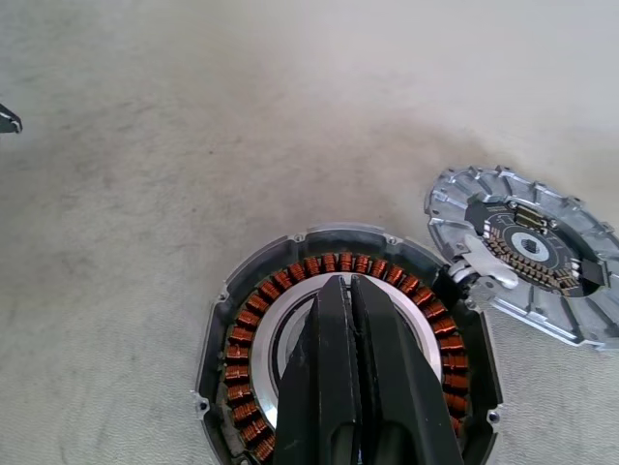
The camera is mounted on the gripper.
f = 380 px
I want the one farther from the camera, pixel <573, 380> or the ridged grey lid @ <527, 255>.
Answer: The more distant is the ridged grey lid @ <527, 255>.
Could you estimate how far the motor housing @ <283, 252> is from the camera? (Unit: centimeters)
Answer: Roughly 13.3 cm.
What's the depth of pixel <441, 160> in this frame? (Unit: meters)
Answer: I'd estimate 0.203 m.
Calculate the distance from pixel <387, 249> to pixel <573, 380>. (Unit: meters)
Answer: Around 0.079 m, point to point.
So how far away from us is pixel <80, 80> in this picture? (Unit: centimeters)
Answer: About 24.6 cm from the camera.
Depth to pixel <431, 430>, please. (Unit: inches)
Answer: Around 2.3 in.
